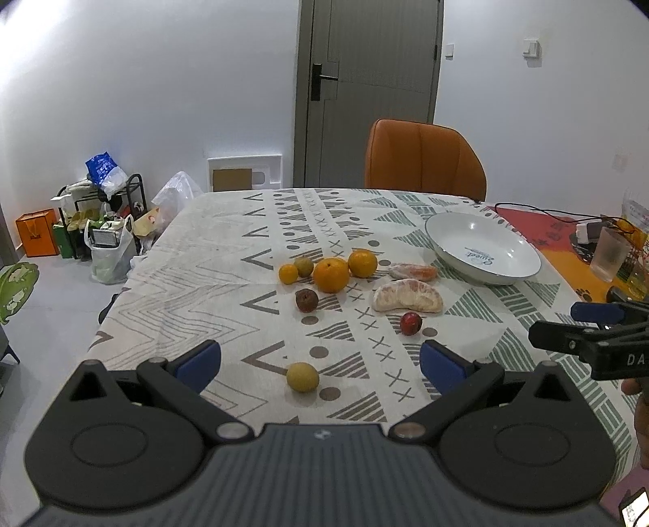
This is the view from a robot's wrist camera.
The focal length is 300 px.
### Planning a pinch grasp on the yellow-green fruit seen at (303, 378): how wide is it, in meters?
0.03 m.

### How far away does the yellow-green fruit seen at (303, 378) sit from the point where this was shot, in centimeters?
24 cm.

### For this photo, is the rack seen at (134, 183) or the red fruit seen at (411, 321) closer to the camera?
The red fruit.

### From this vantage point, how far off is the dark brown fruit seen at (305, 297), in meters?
0.33 m.

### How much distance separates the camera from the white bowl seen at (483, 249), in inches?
19 in.

